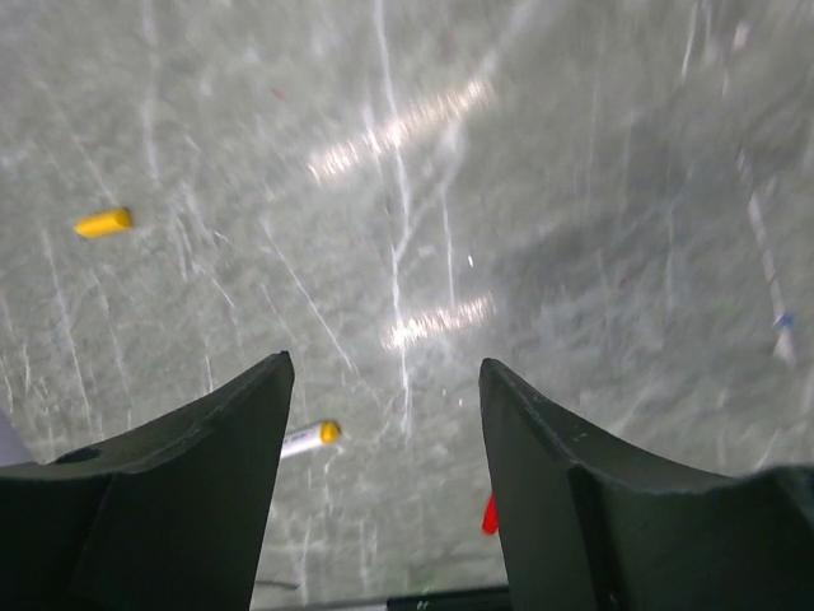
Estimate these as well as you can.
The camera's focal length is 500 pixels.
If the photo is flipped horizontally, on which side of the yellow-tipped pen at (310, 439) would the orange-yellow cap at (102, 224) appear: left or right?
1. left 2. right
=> 2
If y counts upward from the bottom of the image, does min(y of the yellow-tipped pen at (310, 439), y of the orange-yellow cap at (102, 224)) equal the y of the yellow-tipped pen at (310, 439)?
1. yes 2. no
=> 1
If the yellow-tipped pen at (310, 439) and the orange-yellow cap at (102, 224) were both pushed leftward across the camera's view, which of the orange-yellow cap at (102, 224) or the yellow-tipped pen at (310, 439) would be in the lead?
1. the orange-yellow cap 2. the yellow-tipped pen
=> 1
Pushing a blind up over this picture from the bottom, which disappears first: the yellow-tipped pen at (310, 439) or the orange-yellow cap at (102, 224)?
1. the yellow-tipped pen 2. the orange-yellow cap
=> 1
